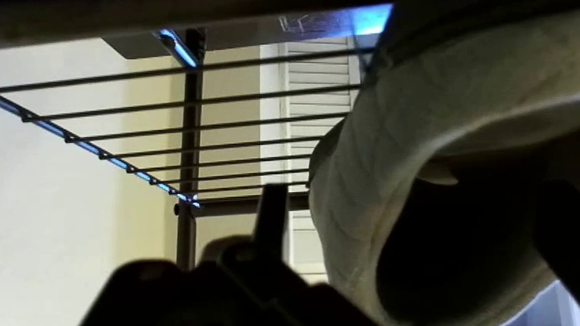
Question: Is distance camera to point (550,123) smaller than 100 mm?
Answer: No.

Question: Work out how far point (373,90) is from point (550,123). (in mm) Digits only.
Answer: 55

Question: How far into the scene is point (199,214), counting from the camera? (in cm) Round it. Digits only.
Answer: 44

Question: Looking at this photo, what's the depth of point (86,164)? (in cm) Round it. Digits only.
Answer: 93

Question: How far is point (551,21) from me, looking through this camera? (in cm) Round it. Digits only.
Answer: 9

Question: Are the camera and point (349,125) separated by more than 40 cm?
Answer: No.

